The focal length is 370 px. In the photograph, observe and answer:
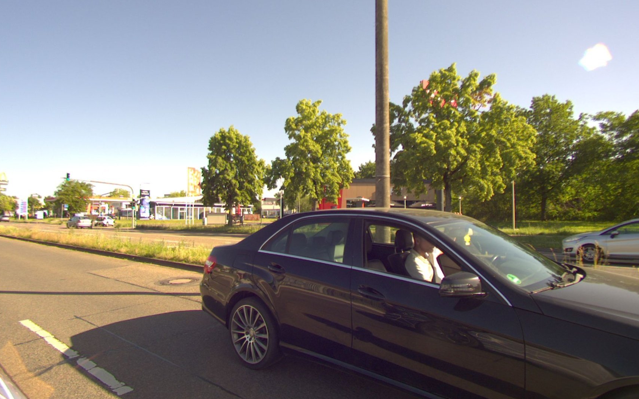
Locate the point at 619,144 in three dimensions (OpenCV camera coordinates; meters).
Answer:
(32.92, -5.86, 42.86)

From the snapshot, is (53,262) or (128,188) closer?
(53,262)

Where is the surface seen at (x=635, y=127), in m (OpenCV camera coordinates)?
(34.80, -7.70, 43.12)

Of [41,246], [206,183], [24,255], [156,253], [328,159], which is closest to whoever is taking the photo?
[156,253]

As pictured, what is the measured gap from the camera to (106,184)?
142 ft

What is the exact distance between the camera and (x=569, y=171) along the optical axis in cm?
4220

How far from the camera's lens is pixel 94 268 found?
978 cm

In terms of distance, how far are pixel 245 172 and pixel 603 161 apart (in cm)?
3960

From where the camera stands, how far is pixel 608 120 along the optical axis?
46.2 m

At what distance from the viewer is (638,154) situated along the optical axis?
39592 mm

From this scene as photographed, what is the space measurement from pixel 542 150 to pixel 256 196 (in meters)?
32.3

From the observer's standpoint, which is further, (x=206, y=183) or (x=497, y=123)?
(x=206, y=183)

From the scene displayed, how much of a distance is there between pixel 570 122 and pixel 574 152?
4257mm

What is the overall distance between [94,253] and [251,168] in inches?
1079

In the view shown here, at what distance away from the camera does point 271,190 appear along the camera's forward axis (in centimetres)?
3171

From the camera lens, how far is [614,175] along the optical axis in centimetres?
4115

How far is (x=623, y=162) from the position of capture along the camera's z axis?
4115 cm

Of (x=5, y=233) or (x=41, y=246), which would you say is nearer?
(x=41, y=246)

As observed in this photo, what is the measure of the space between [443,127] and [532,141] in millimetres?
5788

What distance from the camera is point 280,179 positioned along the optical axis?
31469mm

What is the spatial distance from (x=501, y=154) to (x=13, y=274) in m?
23.9

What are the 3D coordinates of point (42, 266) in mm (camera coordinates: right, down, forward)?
(-7771, 1836, 9999)

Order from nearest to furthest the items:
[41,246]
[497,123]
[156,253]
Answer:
[156,253] → [41,246] → [497,123]
